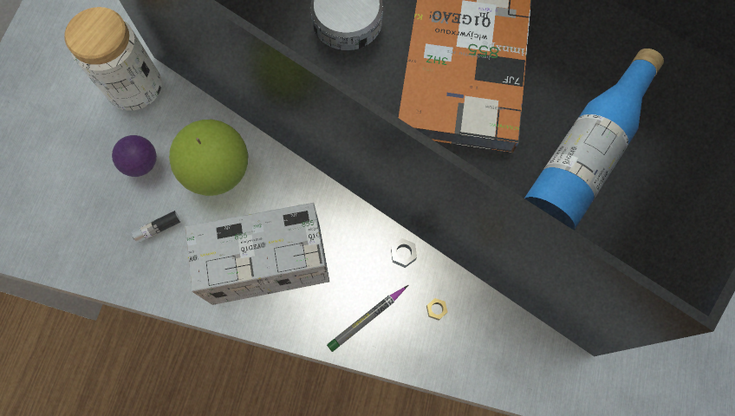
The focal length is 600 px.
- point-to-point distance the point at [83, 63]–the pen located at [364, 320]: 0.387 m.
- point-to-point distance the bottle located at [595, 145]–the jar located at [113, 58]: 0.498 m.
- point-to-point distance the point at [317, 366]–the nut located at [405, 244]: 0.700 m.
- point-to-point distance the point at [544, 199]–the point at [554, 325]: 0.128 m.
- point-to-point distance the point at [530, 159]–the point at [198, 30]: 0.377 m.
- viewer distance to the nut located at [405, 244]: 0.633 m.
